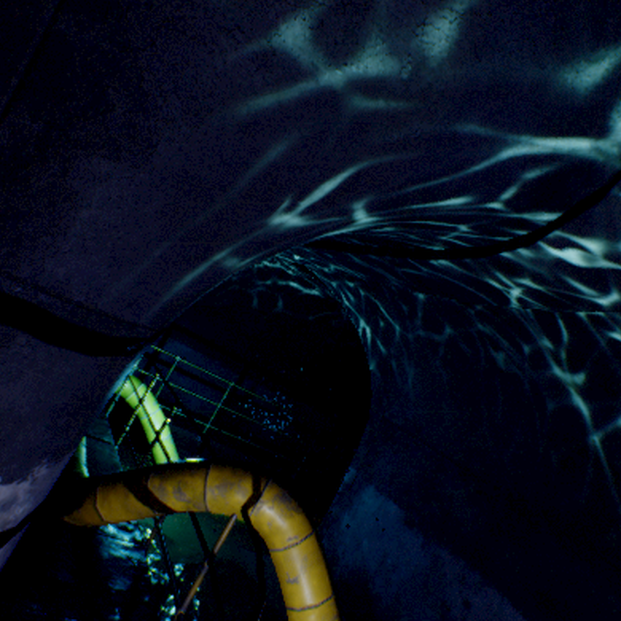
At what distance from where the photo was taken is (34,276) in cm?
202

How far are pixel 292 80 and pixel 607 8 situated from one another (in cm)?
95

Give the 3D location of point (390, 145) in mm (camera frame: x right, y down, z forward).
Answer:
(336, -689, 2143)

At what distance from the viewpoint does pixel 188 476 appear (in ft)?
13.4

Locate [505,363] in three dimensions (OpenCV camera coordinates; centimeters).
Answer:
(211, 58, 551)

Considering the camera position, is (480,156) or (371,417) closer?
(480,156)

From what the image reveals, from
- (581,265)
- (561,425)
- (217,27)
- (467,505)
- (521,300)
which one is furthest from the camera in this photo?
(467,505)

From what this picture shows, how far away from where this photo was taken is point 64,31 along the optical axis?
1554mm

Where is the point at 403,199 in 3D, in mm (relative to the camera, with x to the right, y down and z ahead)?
(496, -588, 2722)

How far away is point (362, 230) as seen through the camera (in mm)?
3399

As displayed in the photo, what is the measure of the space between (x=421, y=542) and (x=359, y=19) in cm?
630

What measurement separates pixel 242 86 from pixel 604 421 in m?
4.18

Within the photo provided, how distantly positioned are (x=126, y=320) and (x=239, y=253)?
0.68 metres

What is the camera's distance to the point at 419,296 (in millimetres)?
6252

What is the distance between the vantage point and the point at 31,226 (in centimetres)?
190

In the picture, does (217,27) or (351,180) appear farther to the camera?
(351,180)

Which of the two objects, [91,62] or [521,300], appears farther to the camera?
[521,300]

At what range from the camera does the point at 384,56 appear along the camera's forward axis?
5.56ft

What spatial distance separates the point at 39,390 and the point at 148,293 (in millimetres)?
660

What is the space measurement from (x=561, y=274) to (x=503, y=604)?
375cm

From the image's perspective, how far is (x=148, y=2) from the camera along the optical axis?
59.6 inches

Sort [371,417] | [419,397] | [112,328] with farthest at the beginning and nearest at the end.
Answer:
[371,417] → [419,397] → [112,328]

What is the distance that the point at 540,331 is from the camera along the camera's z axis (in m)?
4.62
